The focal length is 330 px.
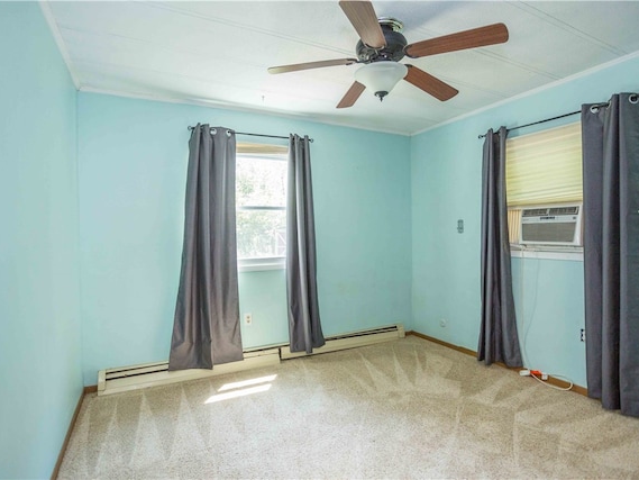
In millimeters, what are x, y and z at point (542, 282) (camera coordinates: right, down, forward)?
(1837, 351, 2792)

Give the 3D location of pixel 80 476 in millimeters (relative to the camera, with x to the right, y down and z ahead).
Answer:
(-1242, 1223, 1713)

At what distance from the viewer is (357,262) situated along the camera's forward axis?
12.3 feet

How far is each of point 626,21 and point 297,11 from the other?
5.95 feet

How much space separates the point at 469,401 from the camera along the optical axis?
2451mm

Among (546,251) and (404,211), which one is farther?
(404,211)

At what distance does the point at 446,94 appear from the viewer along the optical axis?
2141 millimetres

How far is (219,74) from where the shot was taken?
2416 mm

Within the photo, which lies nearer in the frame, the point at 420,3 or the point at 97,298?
the point at 420,3

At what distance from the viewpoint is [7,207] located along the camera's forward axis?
1.20 m

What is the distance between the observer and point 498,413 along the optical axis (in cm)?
229

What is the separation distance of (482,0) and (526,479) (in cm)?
237

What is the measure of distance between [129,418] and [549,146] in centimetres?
374

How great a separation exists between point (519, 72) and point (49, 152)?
3066 mm

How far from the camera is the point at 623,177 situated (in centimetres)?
219

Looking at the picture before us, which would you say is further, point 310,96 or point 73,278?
point 310,96

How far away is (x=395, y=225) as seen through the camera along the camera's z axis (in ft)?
13.1

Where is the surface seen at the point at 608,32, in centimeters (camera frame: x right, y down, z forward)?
(167, -120, 197)

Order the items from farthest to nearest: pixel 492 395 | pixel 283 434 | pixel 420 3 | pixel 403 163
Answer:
pixel 403 163 → pixel 492 395 → pixel 283 434 → pixel 420 3

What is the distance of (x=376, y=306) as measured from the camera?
3.86 m

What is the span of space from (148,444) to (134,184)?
1.90 metres

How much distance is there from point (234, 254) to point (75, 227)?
1192 millimetres

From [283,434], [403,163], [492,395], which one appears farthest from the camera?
[403,163]
